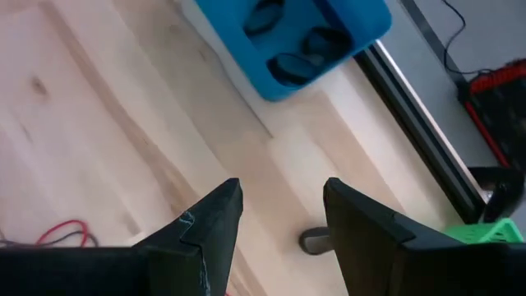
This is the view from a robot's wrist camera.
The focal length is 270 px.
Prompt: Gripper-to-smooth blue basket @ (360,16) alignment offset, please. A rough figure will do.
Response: Right by 83mm and up by 81mm.

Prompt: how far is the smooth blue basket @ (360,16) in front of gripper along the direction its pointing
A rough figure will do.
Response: 185mm.

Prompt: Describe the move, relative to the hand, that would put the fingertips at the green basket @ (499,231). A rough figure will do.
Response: Right by 202mm, down by 100mm and forward by 100mm.

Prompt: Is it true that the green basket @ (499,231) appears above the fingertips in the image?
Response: No.

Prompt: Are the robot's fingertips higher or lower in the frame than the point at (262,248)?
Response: Higher.

